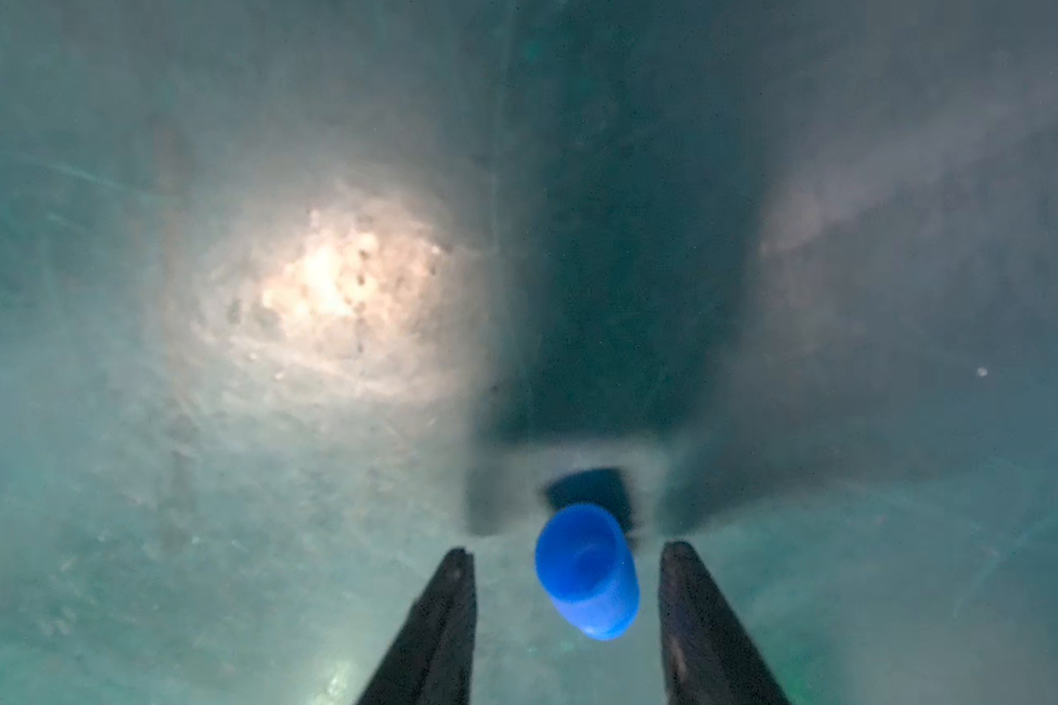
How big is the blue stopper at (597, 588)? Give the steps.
Physical size: about 2.3 cm
Opposite edges: (558, 511), (620, 634)
Size in the image = sqrt((620 - 558)^2 + (634 - 511)^2) = 138 px
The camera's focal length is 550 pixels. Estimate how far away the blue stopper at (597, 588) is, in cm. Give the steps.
Distance from the camera = focal length * physical size / size in the image = 550 * 2.3 / 138 = 9.2 cm
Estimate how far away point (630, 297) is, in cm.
7.4
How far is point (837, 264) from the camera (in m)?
0.070
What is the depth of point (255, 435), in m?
0.088
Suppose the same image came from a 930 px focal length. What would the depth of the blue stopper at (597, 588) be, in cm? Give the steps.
Distance from the camera = focal length * physical size / size in the image = 930 * 2.3 / 138 = 15.5 cm
